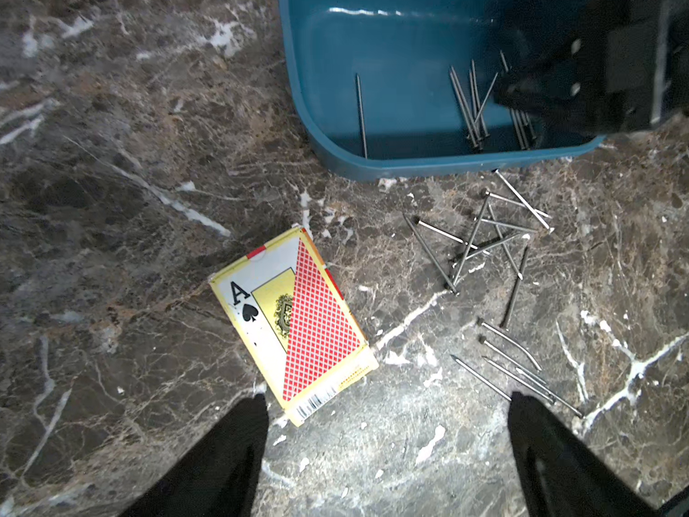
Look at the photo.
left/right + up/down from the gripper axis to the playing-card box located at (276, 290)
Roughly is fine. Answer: left: 7 centimeters; down: 3 centimeters
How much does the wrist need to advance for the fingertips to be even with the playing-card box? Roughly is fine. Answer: 10 centimeters
